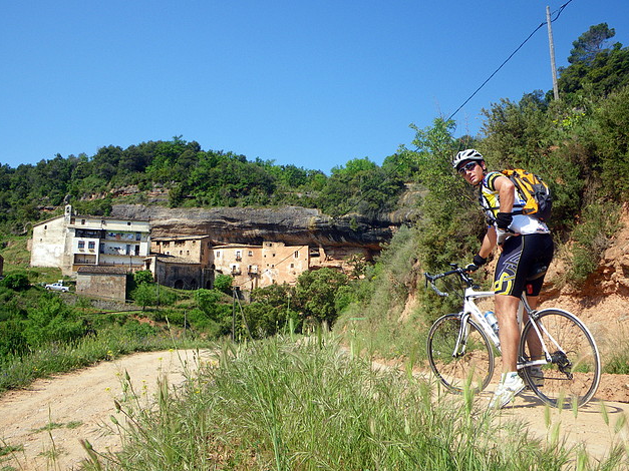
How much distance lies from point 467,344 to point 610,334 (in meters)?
1.60

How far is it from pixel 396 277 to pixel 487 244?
22.3 feet

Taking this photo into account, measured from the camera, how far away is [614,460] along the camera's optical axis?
1.83m

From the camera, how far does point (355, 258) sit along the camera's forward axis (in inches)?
1894

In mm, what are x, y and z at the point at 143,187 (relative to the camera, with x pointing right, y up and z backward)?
(-28174, 7868, -76660)

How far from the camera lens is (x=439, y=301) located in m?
7.62

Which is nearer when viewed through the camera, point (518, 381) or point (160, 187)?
point (518, 381)

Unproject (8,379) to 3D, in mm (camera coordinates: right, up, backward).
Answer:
(-3766, -1772, -5702)

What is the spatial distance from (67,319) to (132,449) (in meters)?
32.4

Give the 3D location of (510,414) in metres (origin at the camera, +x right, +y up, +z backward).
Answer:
(1.37, -1.25, -3.27)

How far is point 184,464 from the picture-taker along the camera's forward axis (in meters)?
2.07

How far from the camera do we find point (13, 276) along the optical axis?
41.7 metres

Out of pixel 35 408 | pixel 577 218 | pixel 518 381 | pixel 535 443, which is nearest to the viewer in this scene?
pixel 535 443

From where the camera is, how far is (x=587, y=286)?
5670mm

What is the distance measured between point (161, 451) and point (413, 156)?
37.7ft

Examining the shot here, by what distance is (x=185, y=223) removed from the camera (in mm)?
61189

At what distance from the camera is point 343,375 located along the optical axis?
2468 millimetres

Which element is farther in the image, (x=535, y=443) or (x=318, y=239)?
(x=318, y=239)

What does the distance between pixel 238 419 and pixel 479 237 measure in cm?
613

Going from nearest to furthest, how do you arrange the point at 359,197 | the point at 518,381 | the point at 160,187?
the point at 518,381, the point at 359,197, the point at 160,187

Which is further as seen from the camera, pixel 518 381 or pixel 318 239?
pixel 318 239

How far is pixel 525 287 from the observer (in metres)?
3.74

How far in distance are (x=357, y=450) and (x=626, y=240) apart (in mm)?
4819
